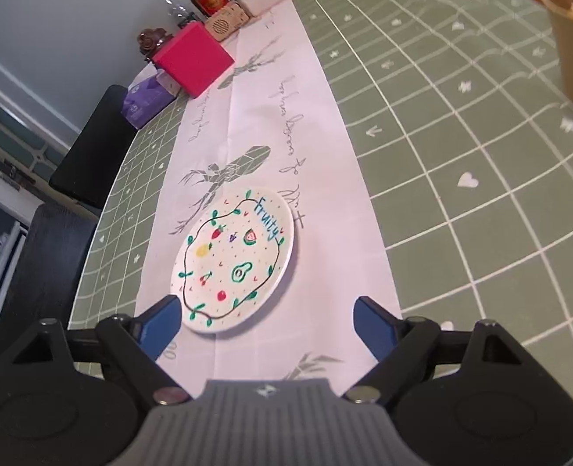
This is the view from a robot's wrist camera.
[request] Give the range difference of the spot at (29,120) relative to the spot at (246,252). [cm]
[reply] 68.9
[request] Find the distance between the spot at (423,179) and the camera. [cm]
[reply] 22.7
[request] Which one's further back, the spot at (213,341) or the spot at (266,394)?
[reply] spot at (213,341)
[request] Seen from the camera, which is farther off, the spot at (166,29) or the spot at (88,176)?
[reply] spot at (166,29)
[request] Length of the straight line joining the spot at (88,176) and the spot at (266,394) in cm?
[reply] 77.0
